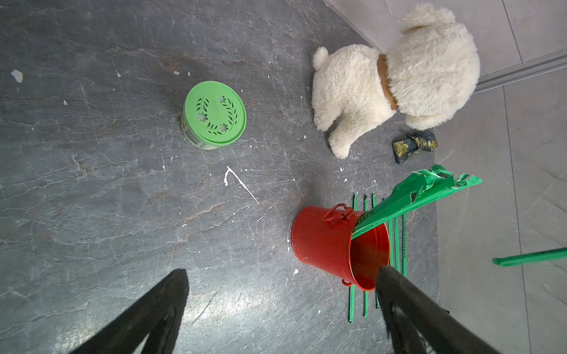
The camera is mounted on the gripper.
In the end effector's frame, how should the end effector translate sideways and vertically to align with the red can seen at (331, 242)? Move 62 mm to the right and 105 mm down.
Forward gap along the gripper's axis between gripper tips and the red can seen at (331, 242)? Roughly 126 mm ahead of the tips.
